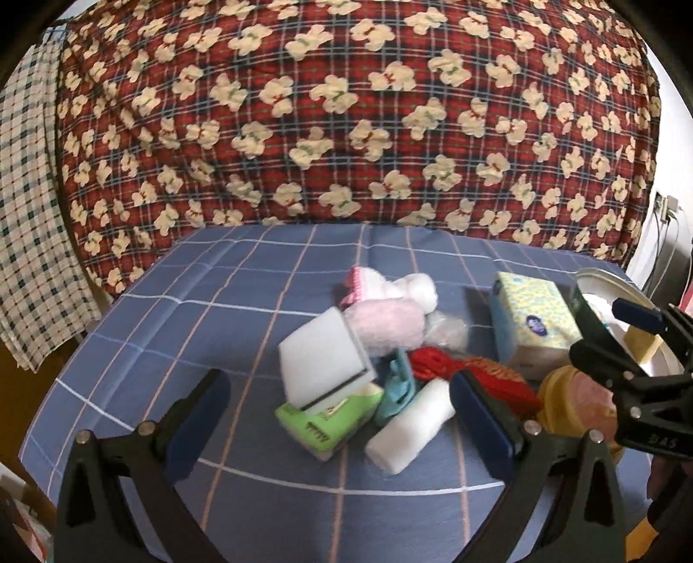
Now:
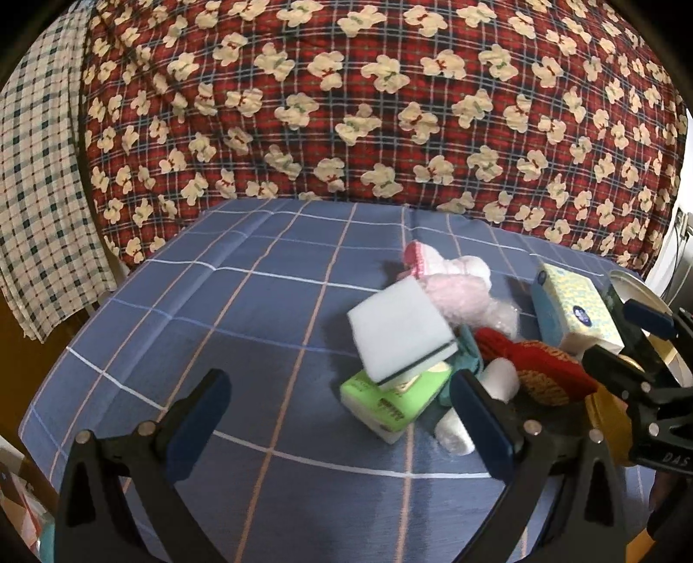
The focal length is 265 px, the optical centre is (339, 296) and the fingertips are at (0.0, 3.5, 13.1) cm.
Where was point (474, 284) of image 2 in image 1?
[405, 307]
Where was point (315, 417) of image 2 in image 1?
[260, 437]
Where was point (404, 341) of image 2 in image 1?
[321, 371]
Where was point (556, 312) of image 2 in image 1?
[508, 323]
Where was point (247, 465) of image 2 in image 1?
[201, 479]
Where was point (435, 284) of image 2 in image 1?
[364, 311]
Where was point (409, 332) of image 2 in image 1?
[325, 363]
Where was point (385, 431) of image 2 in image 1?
[316, 451]
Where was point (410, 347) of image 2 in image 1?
[326, 377]
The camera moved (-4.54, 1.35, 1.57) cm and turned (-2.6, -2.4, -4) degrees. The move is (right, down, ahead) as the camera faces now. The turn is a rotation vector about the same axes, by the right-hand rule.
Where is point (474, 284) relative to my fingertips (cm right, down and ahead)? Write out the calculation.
In image 1: (405, 307)
Lens distortion: too large to triangulate
Estimated depth ≈ 19.1 cm
Right of the camera ≈ 10.7 cm
Down from the camera ≈ -0.9 cm
Offset = (right, down, depth) − fingertips = (10.7, -0.9, 19.1) − (0.0, 3.5, 13.1) = (10.7, -4.4, 6.0) cm
Between the fingers? no
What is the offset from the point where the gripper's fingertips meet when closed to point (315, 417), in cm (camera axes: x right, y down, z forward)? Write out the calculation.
In image 1: (260, 437)
Lens distortion: too large to triangulate
Estimated depth ≈ 16.9 cm
Right of the camera ≈ -1.6 cm
Down from the camera ≈ 8.4 cm
Offset = (right, down, depth) − fingertips = (-1.6, 8.4, 16.9) − (0.0, 3.5, 13.1) = (-1.6, 4.9, 3.8) cm
Between the fingers? no
